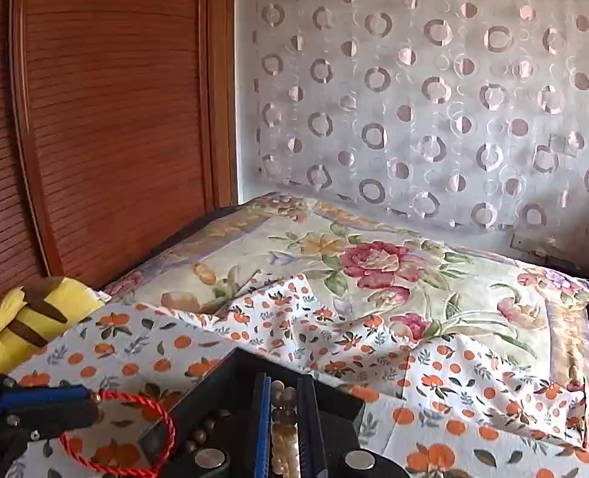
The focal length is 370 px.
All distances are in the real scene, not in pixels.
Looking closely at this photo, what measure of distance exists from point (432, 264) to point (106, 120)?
108.1cm

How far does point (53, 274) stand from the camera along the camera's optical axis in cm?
84.1

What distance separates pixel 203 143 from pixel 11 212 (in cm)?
75.3

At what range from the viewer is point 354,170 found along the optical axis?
84.06 inches

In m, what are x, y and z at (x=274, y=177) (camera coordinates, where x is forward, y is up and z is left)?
(2.378, 0.399, 0.128)

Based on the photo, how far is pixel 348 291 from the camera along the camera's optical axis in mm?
1021

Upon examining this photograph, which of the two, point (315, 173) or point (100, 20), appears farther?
point (315, 173)

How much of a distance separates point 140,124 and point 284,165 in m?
1.334

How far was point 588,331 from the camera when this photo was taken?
0.837 meters

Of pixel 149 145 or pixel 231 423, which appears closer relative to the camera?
pixel 231 423

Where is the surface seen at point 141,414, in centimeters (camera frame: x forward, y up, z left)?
(30.9, -16.5, 14.9)

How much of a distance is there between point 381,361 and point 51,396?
2.325 feet

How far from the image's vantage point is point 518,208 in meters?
1.759

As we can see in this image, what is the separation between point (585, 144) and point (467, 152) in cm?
67.4

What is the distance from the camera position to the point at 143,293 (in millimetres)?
847

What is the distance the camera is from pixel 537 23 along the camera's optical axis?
1345 millimetres

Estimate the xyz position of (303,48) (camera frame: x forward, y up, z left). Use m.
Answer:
(1.975, 1.119, -0.060)

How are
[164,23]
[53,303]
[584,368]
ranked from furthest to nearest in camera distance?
[164,23] > [584,368] > [53,303]

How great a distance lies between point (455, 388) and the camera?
53.7cm

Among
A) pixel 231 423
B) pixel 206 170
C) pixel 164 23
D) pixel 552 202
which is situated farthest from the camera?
pixel 552 202

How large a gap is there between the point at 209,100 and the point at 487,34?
4.617 ft

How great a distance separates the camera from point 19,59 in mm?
617
